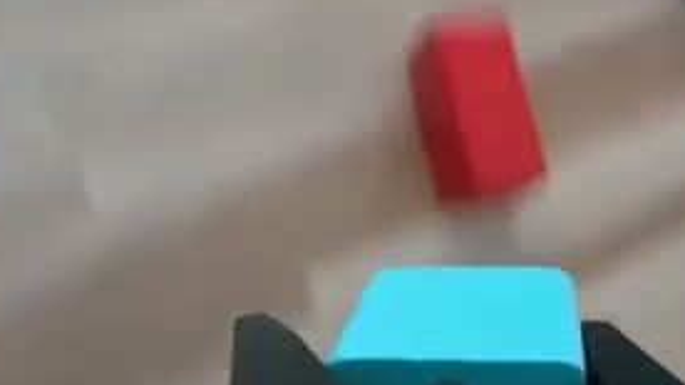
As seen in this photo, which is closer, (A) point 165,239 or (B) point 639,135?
(A) point 165,239

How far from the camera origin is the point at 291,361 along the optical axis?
3.38 inches

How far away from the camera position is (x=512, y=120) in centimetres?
26.5

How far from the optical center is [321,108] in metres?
0.28

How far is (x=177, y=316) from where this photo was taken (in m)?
0.25

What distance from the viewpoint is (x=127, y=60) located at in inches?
10.69

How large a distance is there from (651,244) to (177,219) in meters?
0.17

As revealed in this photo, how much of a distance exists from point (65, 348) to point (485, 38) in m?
0.16

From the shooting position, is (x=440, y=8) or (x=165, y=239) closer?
(x=165, y=239)

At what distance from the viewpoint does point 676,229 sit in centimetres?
30.2

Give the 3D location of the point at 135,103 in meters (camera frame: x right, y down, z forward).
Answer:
(-0.063, -0.028, 0.268)

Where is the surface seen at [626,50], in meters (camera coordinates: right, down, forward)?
(0.117, -0.059, 0.321)

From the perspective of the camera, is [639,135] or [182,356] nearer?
[182,356]

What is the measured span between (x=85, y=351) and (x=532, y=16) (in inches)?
7.87

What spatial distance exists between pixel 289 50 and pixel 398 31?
42 millimetres

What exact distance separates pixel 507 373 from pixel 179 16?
0.22 meters

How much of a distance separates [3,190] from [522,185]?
0.15m

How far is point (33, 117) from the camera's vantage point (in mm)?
260

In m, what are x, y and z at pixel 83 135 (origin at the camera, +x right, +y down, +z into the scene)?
(-0.076, -0.017, 0.262)

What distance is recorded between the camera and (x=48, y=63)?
10.46 inches

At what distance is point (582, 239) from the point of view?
291 millimetres
